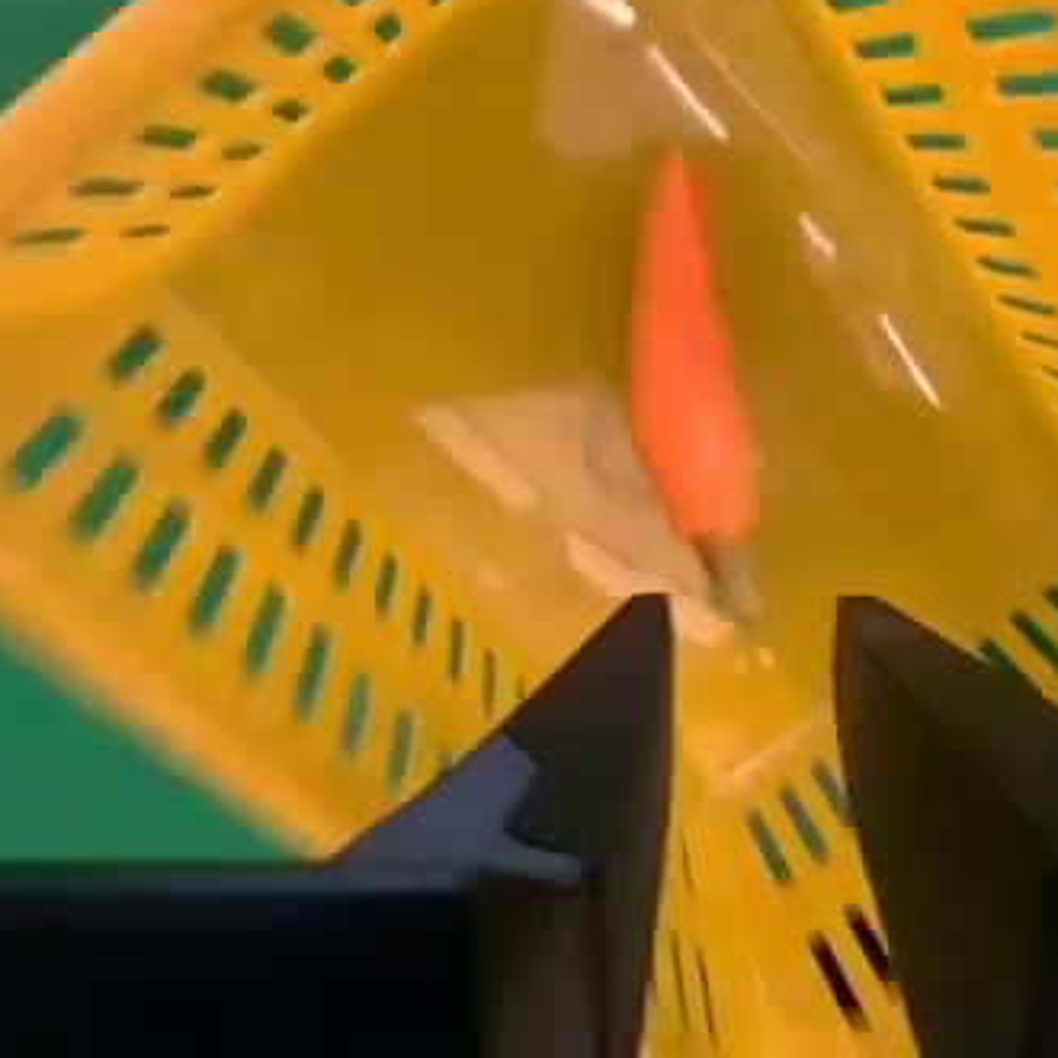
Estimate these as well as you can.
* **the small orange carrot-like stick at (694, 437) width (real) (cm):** 1.6
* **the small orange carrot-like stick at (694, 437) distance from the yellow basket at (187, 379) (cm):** 6.7
